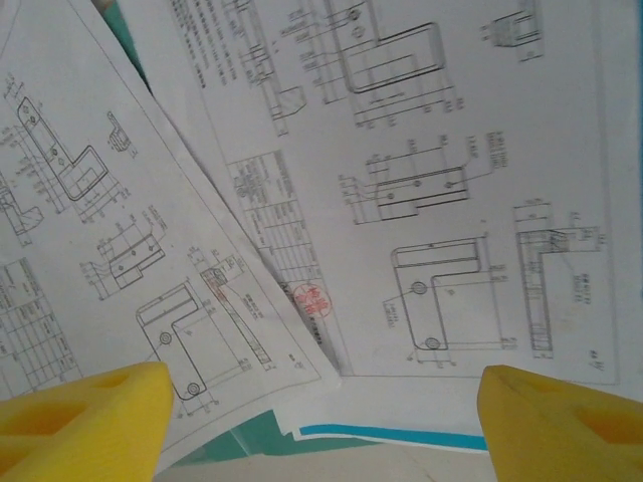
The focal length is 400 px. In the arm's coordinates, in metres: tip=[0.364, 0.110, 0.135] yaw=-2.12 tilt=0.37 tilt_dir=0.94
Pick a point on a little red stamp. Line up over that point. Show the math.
Little red stamp: pixel (311, 298)
Going straight down, the gripper lands at: (412, 215)
Offset right in the image ≈ -0.055 m
Offset up in the image ≈ -0.062 m
Image right, in the arm's axes = (cos(yaw), sin(yaw)) = (cos(-2.12), sin(-2.12)) = (-0.522, -0.853)
Image up, in the arm's axes = (-sin(yaw), cos(yaw)) = (0.853, -0.522)
Move = offset right * image right + offset up * image up = -0.055 * (-0.522, -0.853) + (-0.062) * (0.853, -0.522) = (-0.024, 0.079) m
New position = tip + move = (0.364, 0.110) + (-0.024, 0.079) = (0.340, 0.189) m
Distance to move = sqrt((-0.024)^2 + 0.079^2) = 0.083 m
Lined up before moving (within 0.02 m)? 0.083 >= 0.02, so no
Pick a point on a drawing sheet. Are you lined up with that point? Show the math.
Drawing sheet: pixel (423, 161)
Going straight down, the gripper lands at: (412, 215)
Offset right in the image ≈ 0.003 m
Offset up in the image ≈ 0.028 m
Image right, in the arm's axes = (cos(yaw), sin(yaw)) = (cos(-2.12), sin(-2.12)) = (-0.522, -0.853)
Image up, in the arm's axes = (-sin(yaw), cos(yaw)) = (0.853, -0.522)
Move = offset right * image right + offset up * image up = 0.003 * (-0.522, -0.853) + 0.028 * (0.853, -0.522) = (0.022, -0.017) m
New position = tip + move = (0.364, 0.110) + (0.022, -0.017) = (0.386, 0.093) m
Distance to move = sqrt(0.022^2 + (-0.017)^2) = 0.028 m
Lined up (within 0.02 m)? 0.028 >= 0.02, so no
